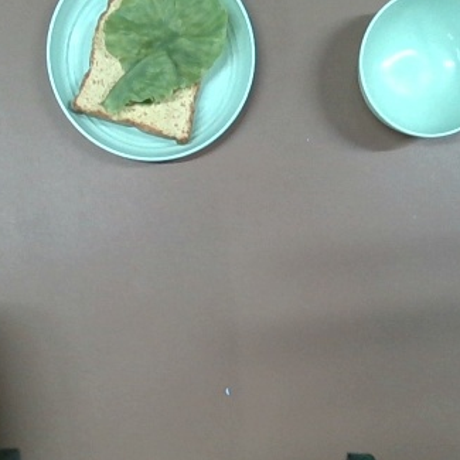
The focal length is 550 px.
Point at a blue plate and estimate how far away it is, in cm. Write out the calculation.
Pixel: (82, 2)
Opposite edges: (47, 54), (254, 54)
Apparent span = 254 - 47 = 207 px
Physical span ≈ 19.8 cm
Depth = focal length * physical span / apparent span = 550 * 19.8 / 207 = 52.6 cm
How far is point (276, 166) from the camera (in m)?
0.556
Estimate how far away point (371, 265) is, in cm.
56.9
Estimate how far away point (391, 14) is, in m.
0.512
